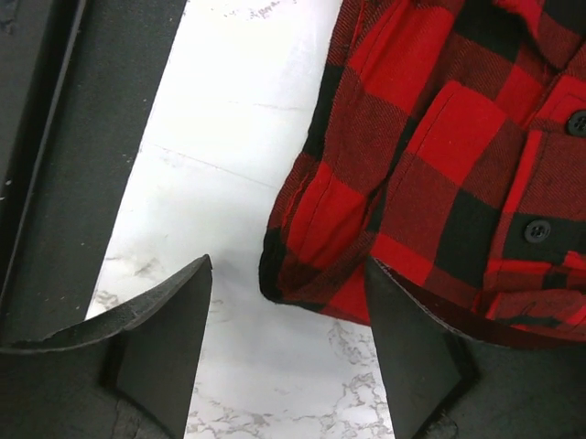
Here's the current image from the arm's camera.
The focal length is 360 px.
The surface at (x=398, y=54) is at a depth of 0.142 meters.
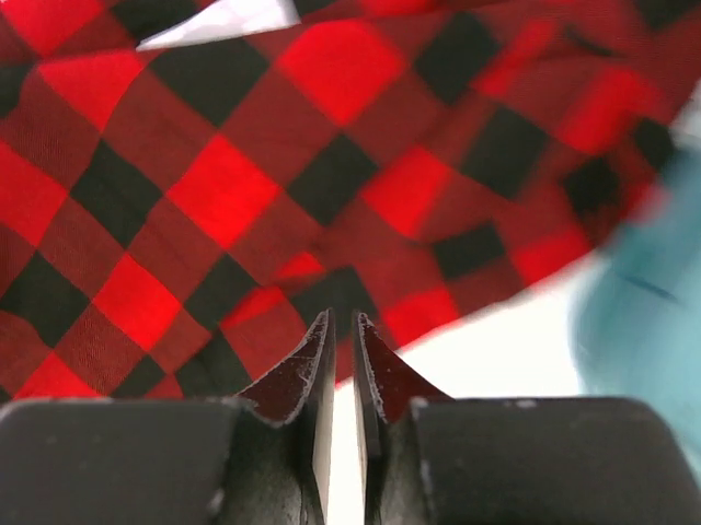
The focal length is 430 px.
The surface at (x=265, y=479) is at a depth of 0.049 meters.
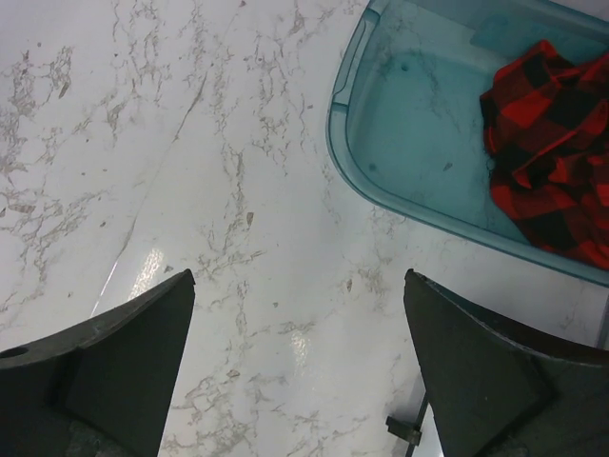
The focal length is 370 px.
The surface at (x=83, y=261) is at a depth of 0.385 meters.
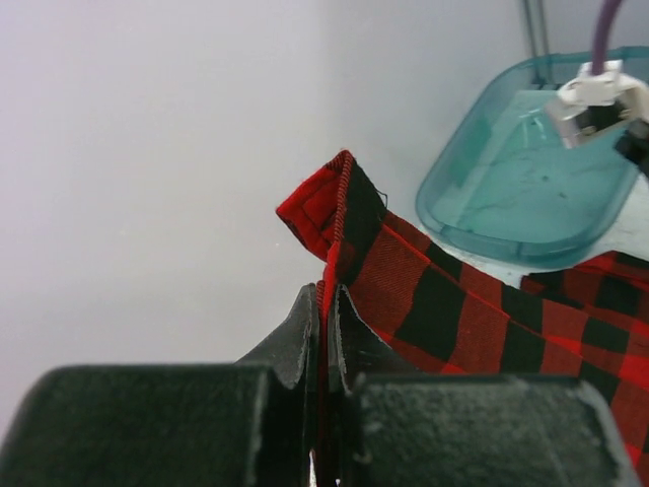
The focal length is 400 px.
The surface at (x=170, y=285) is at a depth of 0.412 meters.
